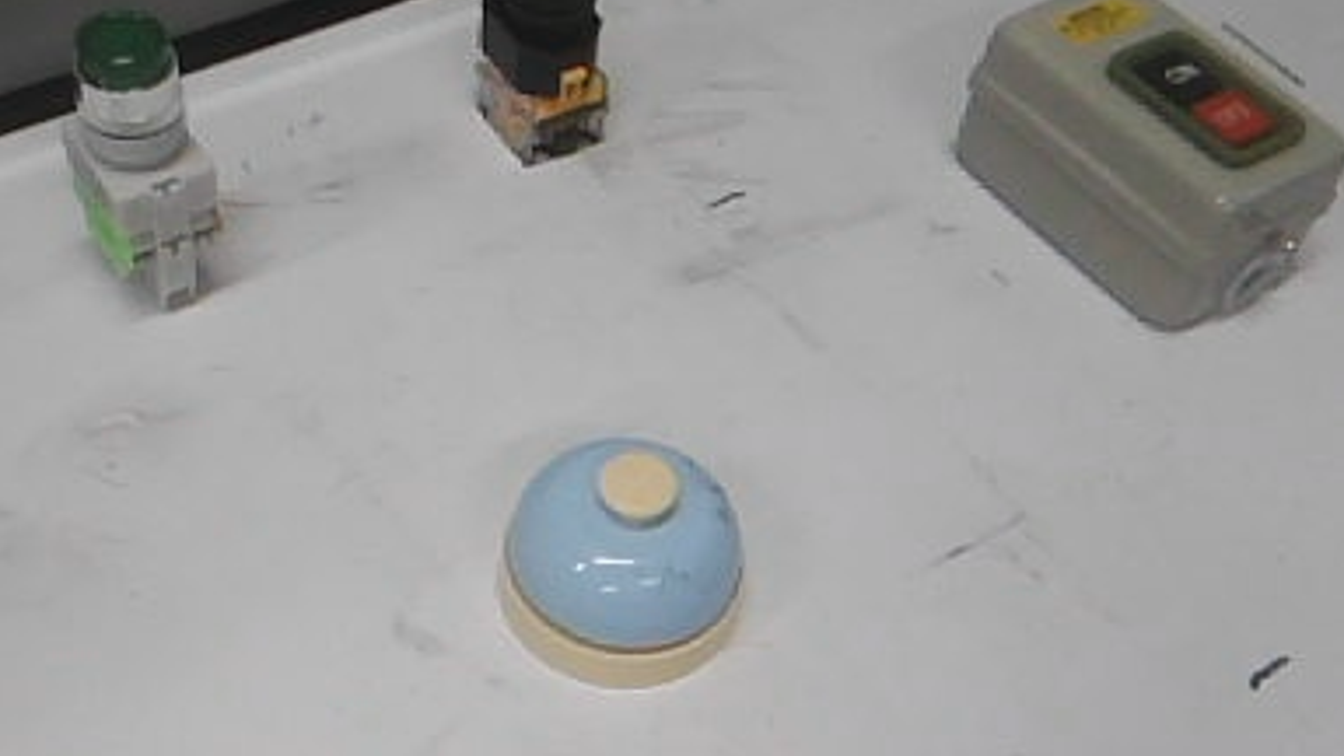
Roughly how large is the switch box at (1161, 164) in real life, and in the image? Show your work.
Actual size ≈ 11.0 cm
Opposite edges: (995, 36), (1294, 267)
Apparent size = √((1294 - 995)² + (267 - 36)²) = 378 px
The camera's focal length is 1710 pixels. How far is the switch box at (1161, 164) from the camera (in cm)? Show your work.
Distance = focal length · actual size / apparent size = 1710 · 11.0 / 378 = 49.8 cm
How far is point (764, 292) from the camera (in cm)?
51.1
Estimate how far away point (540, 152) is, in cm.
53.7
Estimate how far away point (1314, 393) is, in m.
0.497
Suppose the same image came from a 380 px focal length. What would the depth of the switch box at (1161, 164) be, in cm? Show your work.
Distance = focal length · actual size / apparent size = 380 · 11.0 / 378 = 11.1 cm
